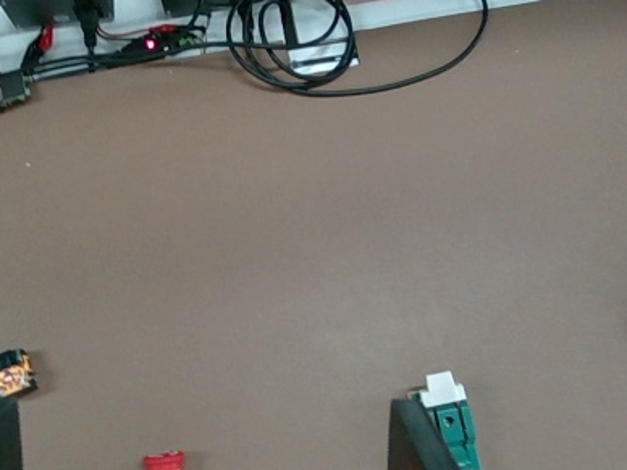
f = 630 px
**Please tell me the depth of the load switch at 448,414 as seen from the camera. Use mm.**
568 mm

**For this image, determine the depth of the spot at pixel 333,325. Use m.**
0.631 m

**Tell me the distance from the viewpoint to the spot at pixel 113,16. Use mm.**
713 mm

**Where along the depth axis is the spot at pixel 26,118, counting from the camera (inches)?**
26.6 in

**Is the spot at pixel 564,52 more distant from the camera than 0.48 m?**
yes

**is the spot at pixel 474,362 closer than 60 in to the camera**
yes

